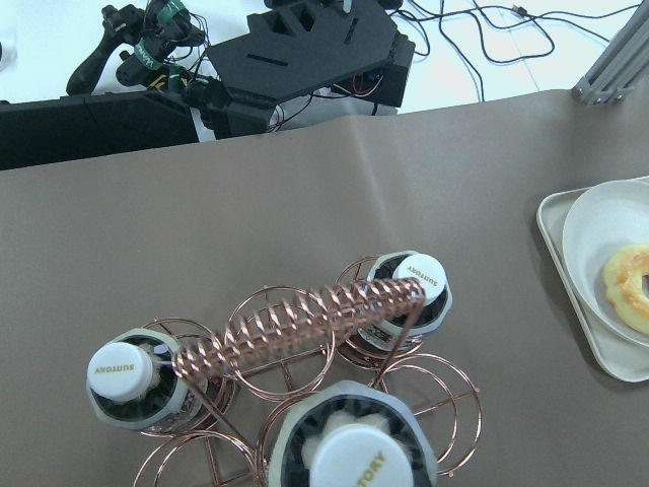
How far is the spot at (223, 135) beyond the spot at (165, 284) as seen from the camera?
Answer:
around 127 millimeters
What's the camera depth reading for the spot at (25, 456)?
Answer:
around 416 millimeters
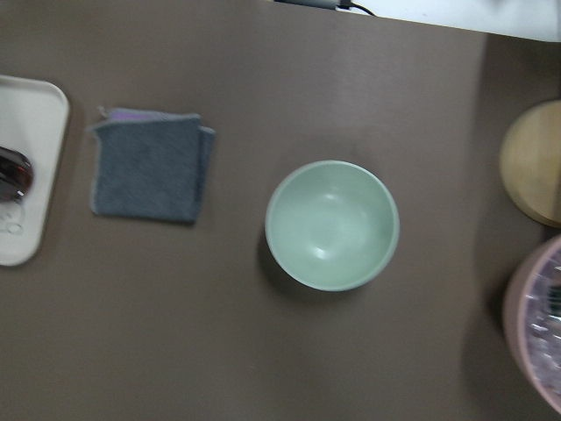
What's the camera depth reading for the spot at (47, 27)?
Answer:
around 496 millimeters
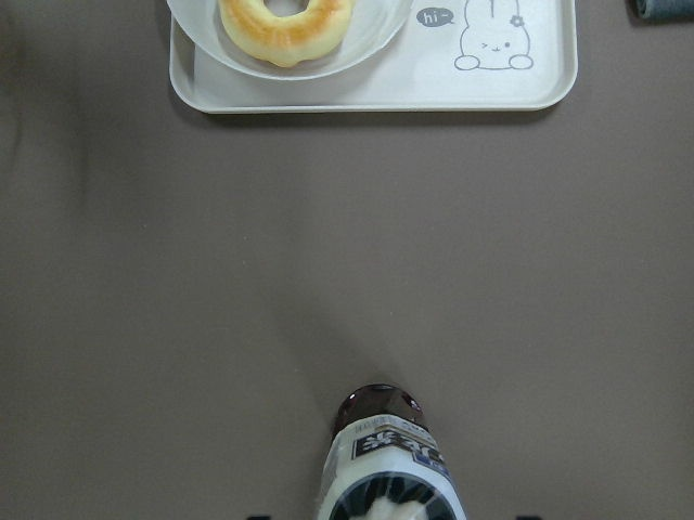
What's the camera depth reading for the spot at (234, 296)?
Answer:
around 375 millimeters
